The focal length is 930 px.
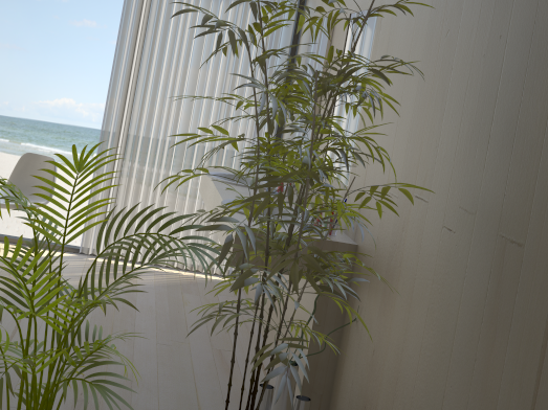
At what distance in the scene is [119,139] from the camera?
249 inches

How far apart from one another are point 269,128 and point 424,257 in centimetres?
77

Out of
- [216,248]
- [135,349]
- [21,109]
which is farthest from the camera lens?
[21,109]

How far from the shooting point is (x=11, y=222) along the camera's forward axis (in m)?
16.5

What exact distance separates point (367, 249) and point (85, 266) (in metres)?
2.81

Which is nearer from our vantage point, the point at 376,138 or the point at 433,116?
the point at 433,116

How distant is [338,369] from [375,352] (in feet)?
1.74

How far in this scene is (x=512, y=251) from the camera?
2495mm

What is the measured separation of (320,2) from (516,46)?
3.38 metres

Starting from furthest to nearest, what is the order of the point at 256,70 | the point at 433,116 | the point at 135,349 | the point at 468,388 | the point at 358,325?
the point at 256,70
the point at 135,349
the point at 358,325
the point at 433,116
the point at 468,388

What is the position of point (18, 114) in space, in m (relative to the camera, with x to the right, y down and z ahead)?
(-4.54, -1.59, 16.24)

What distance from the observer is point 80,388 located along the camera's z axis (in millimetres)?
3976

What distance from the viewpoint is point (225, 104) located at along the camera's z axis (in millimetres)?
6430

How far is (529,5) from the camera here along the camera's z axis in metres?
2.58

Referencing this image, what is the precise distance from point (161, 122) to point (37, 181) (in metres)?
0.93

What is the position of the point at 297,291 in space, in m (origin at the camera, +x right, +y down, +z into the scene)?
(0.06, 0.23, 2.55)

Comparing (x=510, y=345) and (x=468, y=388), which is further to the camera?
(x=468, y=388)

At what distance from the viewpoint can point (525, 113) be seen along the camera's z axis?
2524 millimetres

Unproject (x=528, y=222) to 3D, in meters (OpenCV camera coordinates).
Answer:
(0.65, 0.04, 2.42)

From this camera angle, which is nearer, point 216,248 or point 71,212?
point 216,248

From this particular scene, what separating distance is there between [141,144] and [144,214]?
0.48 meters

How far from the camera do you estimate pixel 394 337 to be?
11.1 ft

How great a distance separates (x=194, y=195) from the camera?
6453 millimetres
